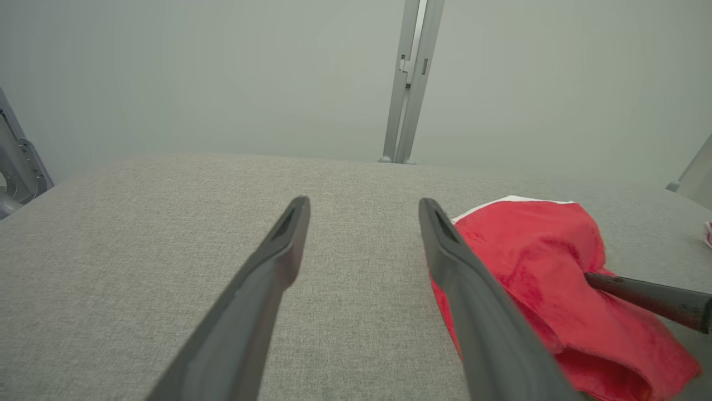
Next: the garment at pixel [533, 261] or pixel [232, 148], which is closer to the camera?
garment at pixel [533, 261]

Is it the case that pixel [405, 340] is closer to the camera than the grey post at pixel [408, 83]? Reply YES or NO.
YES.

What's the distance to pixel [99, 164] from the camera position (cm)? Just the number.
40.4

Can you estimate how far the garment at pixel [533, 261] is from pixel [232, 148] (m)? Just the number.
0.741

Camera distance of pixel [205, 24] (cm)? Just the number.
58.6

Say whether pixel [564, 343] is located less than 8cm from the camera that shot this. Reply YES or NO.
NO.

